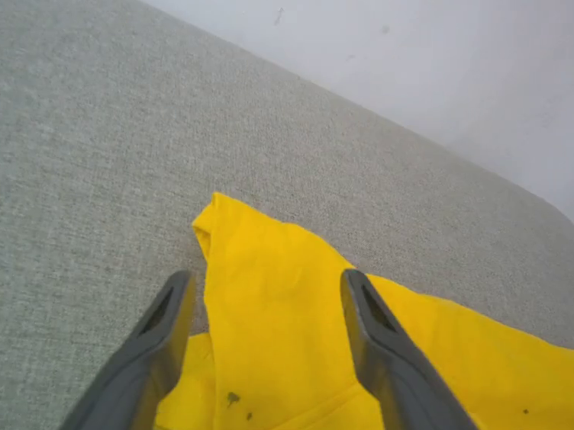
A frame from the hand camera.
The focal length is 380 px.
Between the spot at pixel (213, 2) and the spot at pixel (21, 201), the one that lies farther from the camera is the spot at pixel (213, 2).
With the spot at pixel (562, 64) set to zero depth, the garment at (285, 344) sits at -14.5 inches.
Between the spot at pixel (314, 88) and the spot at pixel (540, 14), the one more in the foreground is the spot at pixel (314, 88).
